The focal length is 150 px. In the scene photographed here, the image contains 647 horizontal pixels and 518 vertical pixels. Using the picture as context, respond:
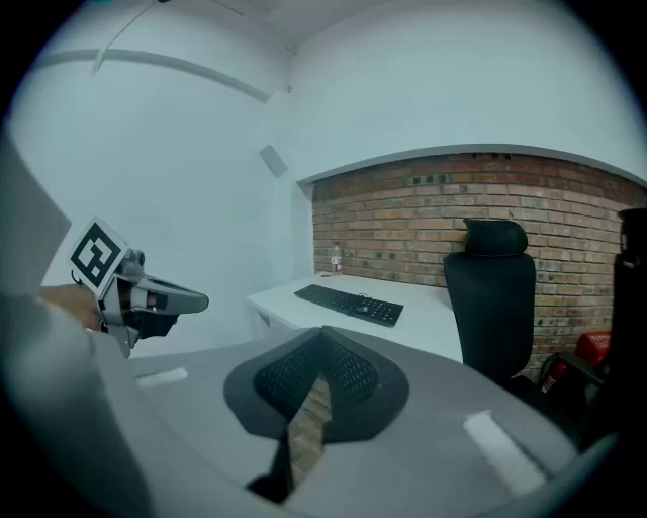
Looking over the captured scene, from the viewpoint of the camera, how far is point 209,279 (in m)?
0.719

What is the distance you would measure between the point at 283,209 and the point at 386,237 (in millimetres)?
695

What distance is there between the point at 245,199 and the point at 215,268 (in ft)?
1.471

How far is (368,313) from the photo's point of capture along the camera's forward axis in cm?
46.2

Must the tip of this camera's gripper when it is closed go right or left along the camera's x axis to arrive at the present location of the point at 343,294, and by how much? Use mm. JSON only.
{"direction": "right", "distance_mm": 87}

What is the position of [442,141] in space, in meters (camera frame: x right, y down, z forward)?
(0.517, -0.495, 0.476)

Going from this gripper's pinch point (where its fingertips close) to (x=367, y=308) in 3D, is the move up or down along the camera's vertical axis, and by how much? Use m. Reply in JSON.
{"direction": "down", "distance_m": 0.120}

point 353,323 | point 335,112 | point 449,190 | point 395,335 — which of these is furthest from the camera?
point 335,112

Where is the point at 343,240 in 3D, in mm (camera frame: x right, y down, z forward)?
(129, -95, 1003)

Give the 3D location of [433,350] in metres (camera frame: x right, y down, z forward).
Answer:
(0.260, 0.228, 0.283)

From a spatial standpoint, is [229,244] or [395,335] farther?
[229,244]

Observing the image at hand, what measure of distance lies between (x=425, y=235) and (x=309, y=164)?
80.2cm

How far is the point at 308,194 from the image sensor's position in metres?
1.110

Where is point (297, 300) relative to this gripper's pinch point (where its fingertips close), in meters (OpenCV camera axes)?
(-0.102, 0.141, 0.515)

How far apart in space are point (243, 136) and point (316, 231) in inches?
33.22

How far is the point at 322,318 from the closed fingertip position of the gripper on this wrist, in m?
0.408

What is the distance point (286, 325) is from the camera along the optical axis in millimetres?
470

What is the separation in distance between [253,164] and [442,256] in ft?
4.077

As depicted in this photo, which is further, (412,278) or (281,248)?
(281,248)

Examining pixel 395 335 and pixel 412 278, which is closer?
pixel 395 335

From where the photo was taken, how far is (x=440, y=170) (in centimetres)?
61.1

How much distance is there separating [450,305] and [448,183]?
0.576 meters

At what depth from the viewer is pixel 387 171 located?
30.58 inches

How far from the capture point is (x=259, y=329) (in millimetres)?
706

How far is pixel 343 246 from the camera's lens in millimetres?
1007

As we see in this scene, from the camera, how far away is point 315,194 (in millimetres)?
1105

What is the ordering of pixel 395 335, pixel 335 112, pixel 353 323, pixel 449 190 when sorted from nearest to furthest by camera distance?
pixel 395 335, pixel 353 323, pixel 449 190, pixel 335 112
